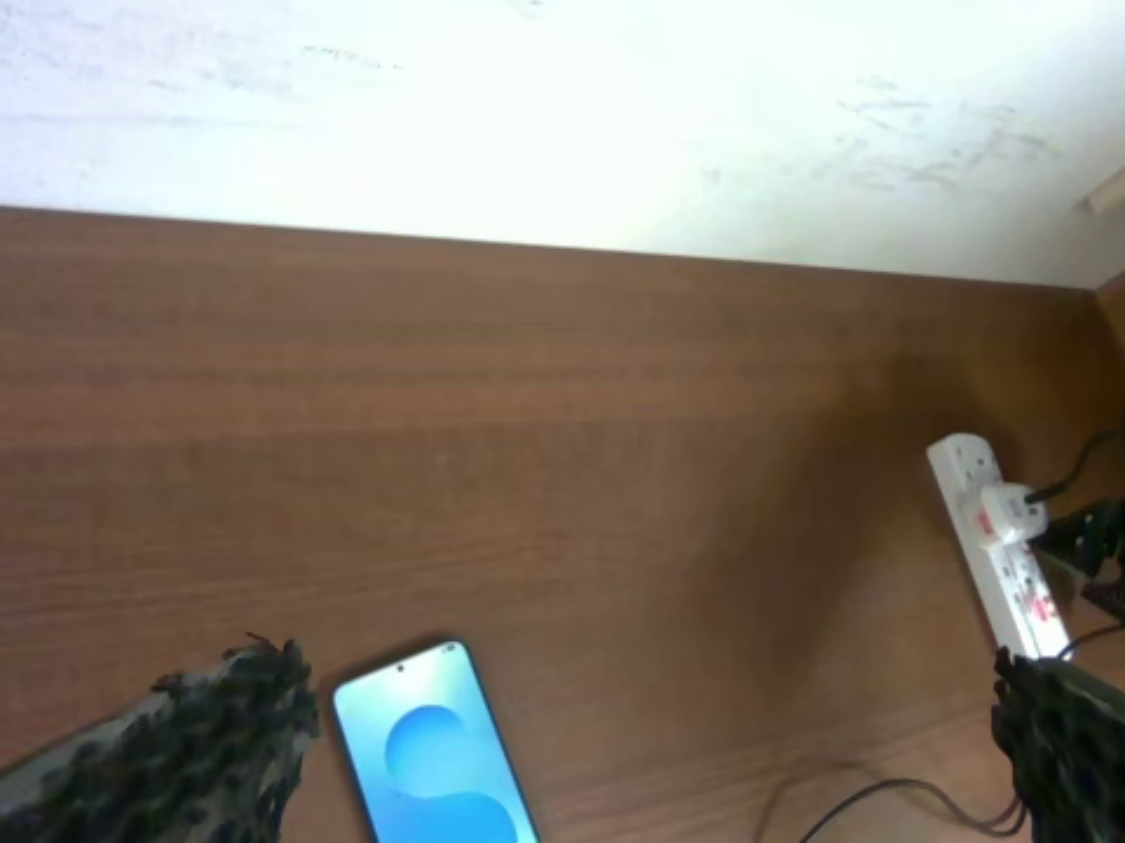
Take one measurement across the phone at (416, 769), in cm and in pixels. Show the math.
Real size ≈ 7.2 cm
Edge pixels: (361, 790), (499, 738)
Size in the image = sqrt((499 - 361)^2 + (790 - 738)^2) = 147 px
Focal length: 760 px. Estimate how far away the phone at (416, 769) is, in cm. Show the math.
Distance from the camera = focal length * real size / size in the image = 760 * 7.2 / 147 = 37.2 cm
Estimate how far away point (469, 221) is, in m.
0.54
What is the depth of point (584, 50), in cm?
43.1
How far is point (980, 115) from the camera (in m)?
0.58
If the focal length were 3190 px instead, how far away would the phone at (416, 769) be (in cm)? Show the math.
Distance from the camera = focal length * real size / size in the image = 3190 * 7.2 / 147 = 156.2 cm
